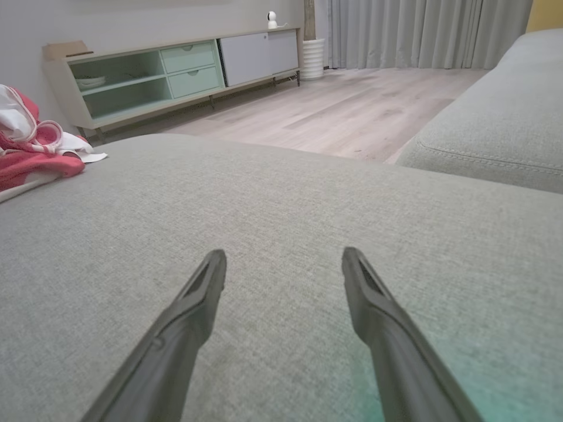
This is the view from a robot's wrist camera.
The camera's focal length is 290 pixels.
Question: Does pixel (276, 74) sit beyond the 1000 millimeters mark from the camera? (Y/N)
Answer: Y

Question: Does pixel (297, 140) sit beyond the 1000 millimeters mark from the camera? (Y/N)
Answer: Y

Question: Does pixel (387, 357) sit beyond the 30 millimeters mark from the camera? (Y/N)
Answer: Y

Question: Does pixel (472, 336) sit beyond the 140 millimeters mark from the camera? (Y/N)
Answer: N

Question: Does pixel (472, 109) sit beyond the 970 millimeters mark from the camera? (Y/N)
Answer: N

